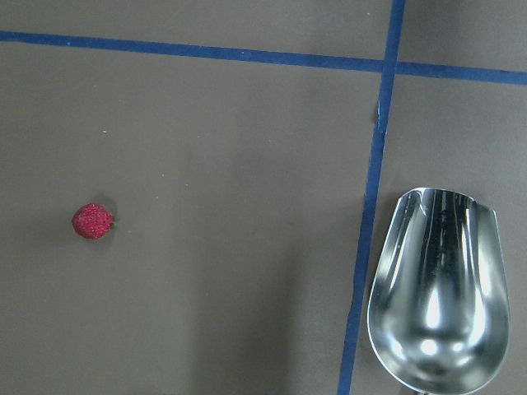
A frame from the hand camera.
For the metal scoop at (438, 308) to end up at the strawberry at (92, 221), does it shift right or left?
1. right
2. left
2
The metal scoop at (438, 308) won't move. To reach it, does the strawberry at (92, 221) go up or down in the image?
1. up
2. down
2
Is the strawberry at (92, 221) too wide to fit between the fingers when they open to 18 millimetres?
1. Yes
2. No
1
